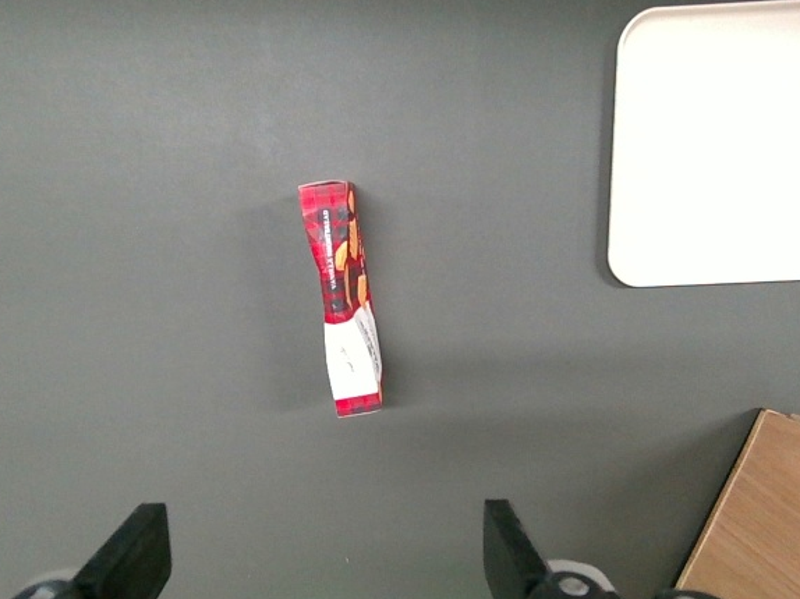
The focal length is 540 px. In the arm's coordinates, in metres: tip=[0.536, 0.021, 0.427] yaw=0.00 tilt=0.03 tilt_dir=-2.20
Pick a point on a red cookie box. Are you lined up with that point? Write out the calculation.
Red cookie box: pixel (344, 304)
Where the gripper would land: (353, 319)
Gap right in the image ≈ -0.008 m
Gap up in the image ≈ 0.015 m
Image right, in the arm's axes = (cos(yaw), sin(yaw)) = (cos(0.00), sin(0.00)) = (1.000, 0.000)
Image up, in the arm's axes = (-sin(yaw), cos(yaw)) = (0.000, 1.000)
Move = gap right · image right + gap up · image up = -0.008 · (1.000, 0.000) + 0.015 · (0.000, 1.000) = (-0.008, 0.015) m
Goal = tip + move = (0.536, 0.021) + (-0.008, 0.015) = (0.528, 0.036) m
Length of the move = √((-0.008)² + 0.015²) = 0.017 m
Lined up (within 0.02 m)? 0.017 < 0.02, so yes
